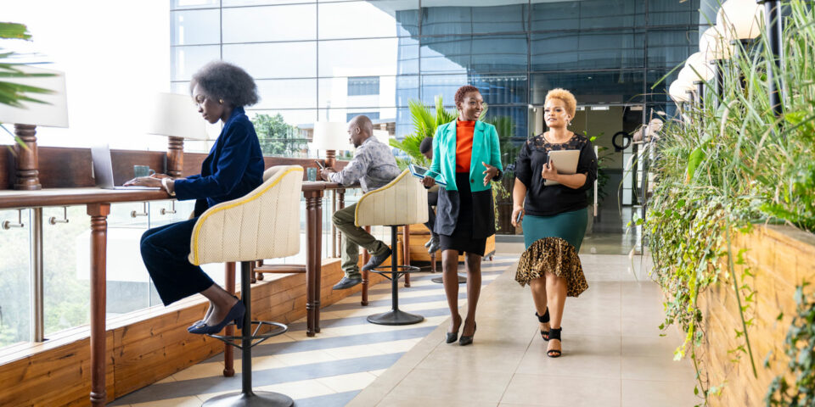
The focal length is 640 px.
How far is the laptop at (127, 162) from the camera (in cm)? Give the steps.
Edge pixels: (92, 161), (164, 161)
Real span ≈ 35.1 cm
Apparent span = 164 - 92 = 72 px
Distance = focal length × real span / apparent span = 640 × 35.1 / 72 = 312.0 cm
